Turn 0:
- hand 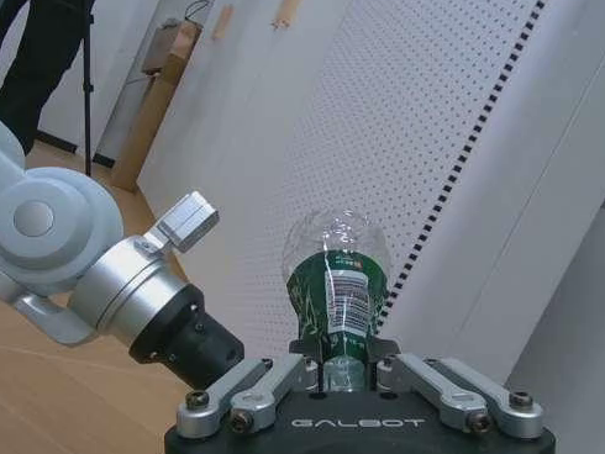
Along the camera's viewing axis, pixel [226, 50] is 1.83 m out.
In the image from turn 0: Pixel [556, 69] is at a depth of 0.58 m.
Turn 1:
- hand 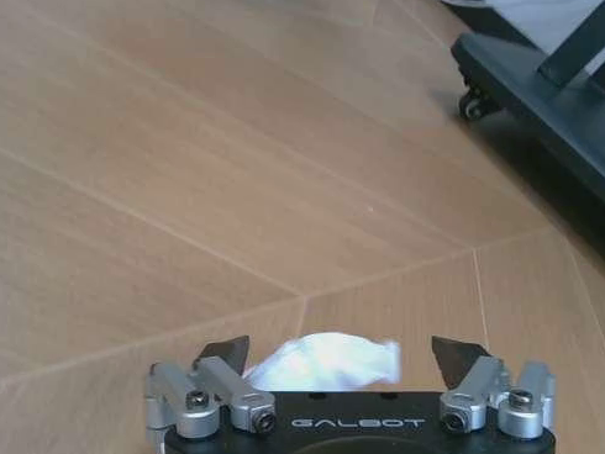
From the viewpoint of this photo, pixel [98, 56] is 0.38 m away.
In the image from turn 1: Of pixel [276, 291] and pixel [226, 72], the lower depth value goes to pixel [276, 291].
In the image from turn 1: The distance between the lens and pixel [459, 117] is 0.64 m.
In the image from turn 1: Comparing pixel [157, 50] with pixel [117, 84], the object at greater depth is pixel [157, 50].
